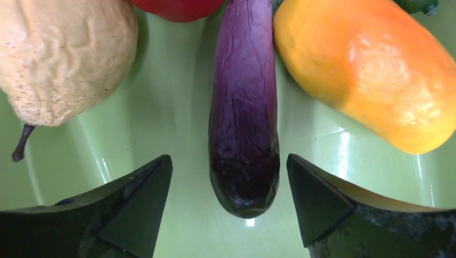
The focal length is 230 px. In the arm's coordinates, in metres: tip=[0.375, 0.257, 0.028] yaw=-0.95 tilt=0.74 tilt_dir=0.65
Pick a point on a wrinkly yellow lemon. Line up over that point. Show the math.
Wrinkly yellow lemon: pixel (59, 54)
Where the gripper would land: (229, 160)
Offset right in the image: about -0.072 m
Offset up in the image: about 0.059 m
Image right, in the arm's axes = (cos(yaw), sin(yaw)) = (cos(-0.95), sin(-0.95)) = (0.582, -0.813)
Image up, in the arm's axes = (-sin(yaw), cos(yaw)) = (0.813, 0.582)
Move = offset right * image right + offset up * image up = -0.072 * (0.582, -0.813) + 0.059 * (0.813, 0.582) = (0.006, 0.093) m
Goal = tip + move = (0.375, 0.257) + (0.006, 0.093) = (0.381, 0.350) m
Distance to move = sqrt(0.006^2 + 0.093^2) = 0.093 m
Lined up already (within 0.02 m)? 0.093 >= 0.02, so no
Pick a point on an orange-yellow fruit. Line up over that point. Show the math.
Orange-yellow fruit: pixel (371, 70)
Where the gripper would land: (229, 160)
Offset right in the image: about 0.069 m
Offset up in the image: about 0.052 m
Image right, in the arm's axes = (cos(yaw), sin(yaw)) = (cos(-0.95), sin(-0.95)) = (0.582, -0.813)
Image up, in the arm's axes = (-sin(yaw), cos(yaw)) = (0.813, 0.582)
Move = offset right * image right + offset up * image up = 0.069 * (0.582, -0.813) + 0.052 * (0.813, 0.582) = (0.082, -0.026) m
Goal = tip + move = (0.375, 0.257) + (0.082, -0.026) = (0.457, 0.231) m
Distance to move = sqrt(0.082^2 + (-0.026)^2) = 0.086 m
Lined up already (within 0.02 m)? 0.086 >= 0.02, so no
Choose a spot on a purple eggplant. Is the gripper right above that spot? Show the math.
Purple eggplant: pixel (244, 107)
Where the gripper would land: (229, 160)
Offset right in the image: about 0.010 m
Offset up in the image: about 0.035 m
Image right, in the arm's axes = (cos(yaw), sin(yaw)) = (cos(-0.95), sin(-0.95)) = (0.582, -0.813)
Image up, in the arm's axes = (-sin(yaw), cos(yaw)) = (0.813, 0.582)
Move = offset right * image right + offset up * image up = 0.010 * (0.582, -0.813) + 0.035 * (0.813, 0.582) = (0.034, 0.012) m
Goal = tip + move = (0.375, 0.257) + (0.034, 0.012) = (0.409, 0.269) m
Distance to move = sqrt(0.034^2 + 0.012^2) = 0.036 m
Lined up (within 0.02 m)? 0.036 >= 0.02, so no
